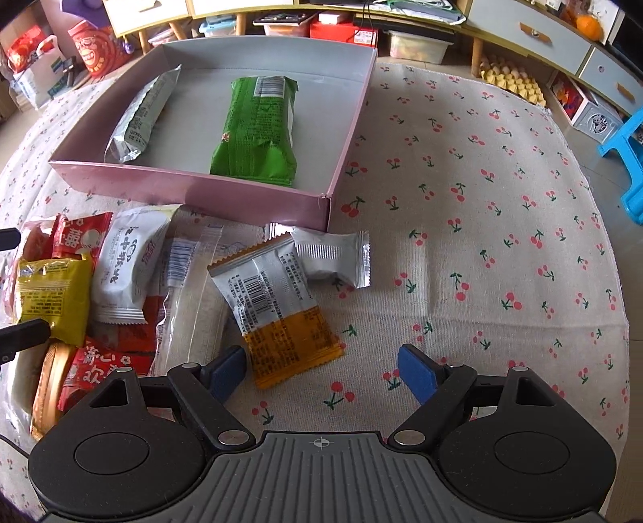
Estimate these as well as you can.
Prompt: So how far away from us is the green packet at pixel <257, 125> in this picture?
Response: 6.6 in

Prompt: How far into the scene is the white-and-orange packet at pixel <273, 306>, counting from the camera?
Response: 6.0 in

Prompt: how far is it the cherry-print cloth at pixel <482, 201> to the white-and-orange packet at pixel <273, 306>
Response: 6.8 in

Prompt: I'm trying to tell which is farther from the camera, the grey bar at pixel <141, 117> or the small silver packet at pixel <334, 258>.
Response: the grey bar

Prompt: Given the pink box at pixel <193, 185> and the cherry-print cloth at pixel <482, 201>, return the one farther from the camera.
Response: the cherry-print cloth

